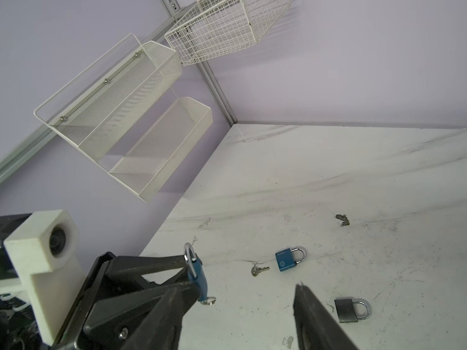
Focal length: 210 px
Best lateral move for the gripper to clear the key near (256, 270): left.
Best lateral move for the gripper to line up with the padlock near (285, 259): right.
